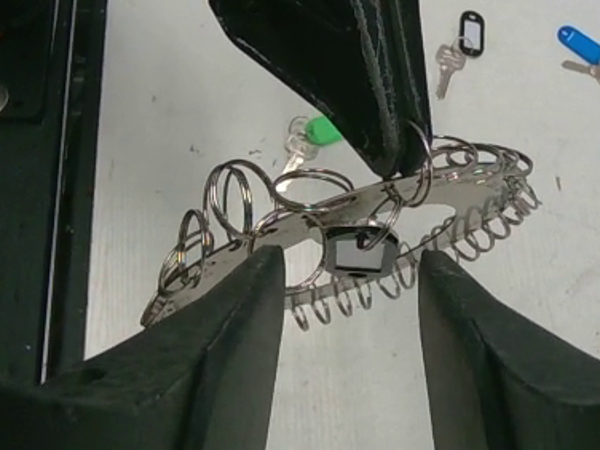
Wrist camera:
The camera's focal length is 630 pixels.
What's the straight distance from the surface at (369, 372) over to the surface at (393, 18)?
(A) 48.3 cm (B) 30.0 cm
B
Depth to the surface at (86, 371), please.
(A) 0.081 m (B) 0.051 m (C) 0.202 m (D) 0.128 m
A
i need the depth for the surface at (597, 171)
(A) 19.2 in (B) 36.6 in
A
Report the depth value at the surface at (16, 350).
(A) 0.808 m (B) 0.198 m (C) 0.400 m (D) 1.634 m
C
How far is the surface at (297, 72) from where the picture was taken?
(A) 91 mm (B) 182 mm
B
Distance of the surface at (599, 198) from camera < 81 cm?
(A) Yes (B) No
A
